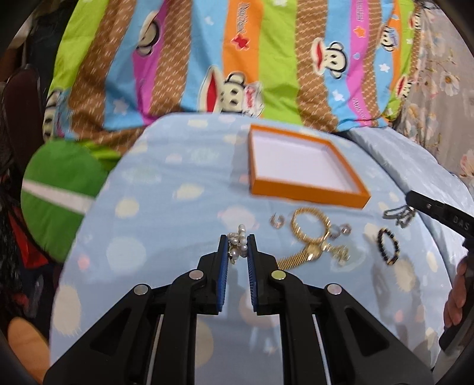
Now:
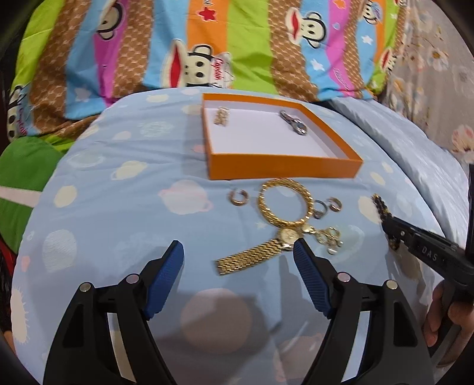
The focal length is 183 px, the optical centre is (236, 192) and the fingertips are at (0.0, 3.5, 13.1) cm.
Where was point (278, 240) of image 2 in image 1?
[304, 253]
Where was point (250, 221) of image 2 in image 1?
[286, 239]
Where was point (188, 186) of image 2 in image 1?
[240, 210]
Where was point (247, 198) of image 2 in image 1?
[283, 221]
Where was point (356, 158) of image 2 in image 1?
[365, 192]
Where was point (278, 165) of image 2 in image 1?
[307, 195]
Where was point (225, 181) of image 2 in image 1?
[267, 207]
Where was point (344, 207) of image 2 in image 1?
[353, 231]
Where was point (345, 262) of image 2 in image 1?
[350, 272]
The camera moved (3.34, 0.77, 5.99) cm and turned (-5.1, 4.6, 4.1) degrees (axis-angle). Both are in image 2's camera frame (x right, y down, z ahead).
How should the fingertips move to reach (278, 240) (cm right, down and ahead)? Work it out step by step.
In image 1: (304, 253)
Lens distortion: too large to triangulate
Depth by eye ~ 14.6 cm
Right of the camera ~ 3.4 cm
Down from the camera ~ 4.0 cm
From the fingertips = (right, down, depth) - fingertips = (3.4, 4.0, 14.6) - (0.0, 3.5, 13.1) = (3.4, 0.5, 1.5) cm
Between the fingers? maybe
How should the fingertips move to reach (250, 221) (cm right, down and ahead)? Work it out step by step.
In image 1: (286, 239)
Lens distortion: too large to triangulate
Depth by eye ~ 15.8 cm
Right of the camera = (x - centre x) * depth / focal length = (250 - 236) * 15.8 / 183 = 1.2 cm
Down from the camera = (y - centre y) * depth / focal length = (221 - 192) * 15.8 / 183 = 2.5 cm
From the fingertips = (right, down, depth) - fingertips = (1.2, 2.5, 15.8) - (0.0, 3.5, 13.1) = (1.2, -1.0, 2.7) cm
Between the fingers? no
